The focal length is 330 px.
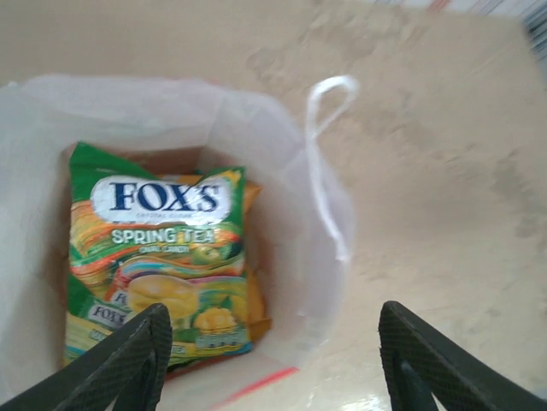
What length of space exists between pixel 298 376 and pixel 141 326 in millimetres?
389

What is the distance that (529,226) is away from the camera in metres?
0.590

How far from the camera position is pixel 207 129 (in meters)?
0.277

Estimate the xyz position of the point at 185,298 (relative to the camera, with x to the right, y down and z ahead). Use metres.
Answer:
(-0.062, 0.070, 0.245)

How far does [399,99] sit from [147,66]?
41.3 centimetres

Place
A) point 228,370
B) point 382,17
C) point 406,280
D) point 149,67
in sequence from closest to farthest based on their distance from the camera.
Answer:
point 228,370
point 149,67
point 406,280
point 382,17

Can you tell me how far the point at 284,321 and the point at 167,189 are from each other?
0.129m

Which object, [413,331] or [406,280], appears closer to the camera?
[413,331]

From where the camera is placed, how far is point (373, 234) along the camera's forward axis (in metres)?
0.496

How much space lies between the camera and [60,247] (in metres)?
0.280

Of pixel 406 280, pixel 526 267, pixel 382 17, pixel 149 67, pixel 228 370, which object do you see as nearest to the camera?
pixel 228 370

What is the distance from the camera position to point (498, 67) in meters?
0.676

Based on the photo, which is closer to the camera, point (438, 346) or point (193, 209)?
point (438, 346)

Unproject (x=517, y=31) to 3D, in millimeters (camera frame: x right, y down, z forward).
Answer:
(543, -377, 724)

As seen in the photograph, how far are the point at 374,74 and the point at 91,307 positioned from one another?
548 millimetres

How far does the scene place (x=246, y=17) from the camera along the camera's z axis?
20.84 inches

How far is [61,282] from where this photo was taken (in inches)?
10.86

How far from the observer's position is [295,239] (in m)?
0.254

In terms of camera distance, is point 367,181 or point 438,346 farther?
point 367,181

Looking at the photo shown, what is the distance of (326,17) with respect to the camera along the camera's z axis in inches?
22.72

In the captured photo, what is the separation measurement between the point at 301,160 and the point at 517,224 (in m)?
0.562

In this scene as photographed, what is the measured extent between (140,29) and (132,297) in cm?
40.2

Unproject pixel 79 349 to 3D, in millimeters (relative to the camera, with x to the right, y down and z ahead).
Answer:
(-132, 101, 228)
